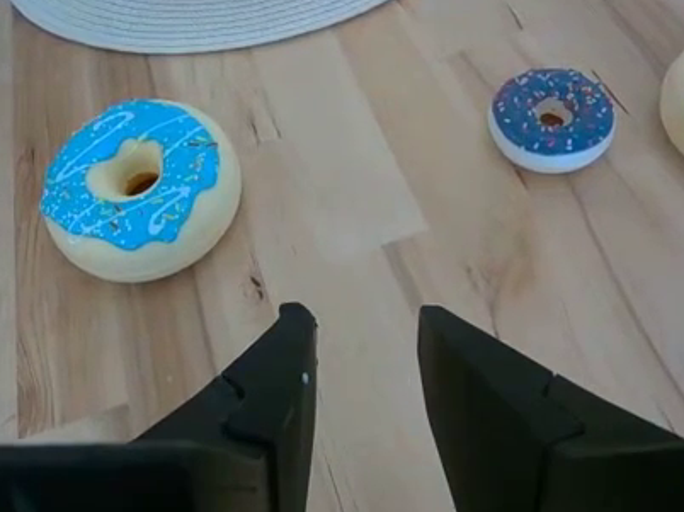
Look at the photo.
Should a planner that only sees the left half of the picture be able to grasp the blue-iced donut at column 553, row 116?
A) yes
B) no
B
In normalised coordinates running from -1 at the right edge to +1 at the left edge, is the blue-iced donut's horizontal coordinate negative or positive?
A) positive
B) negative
B
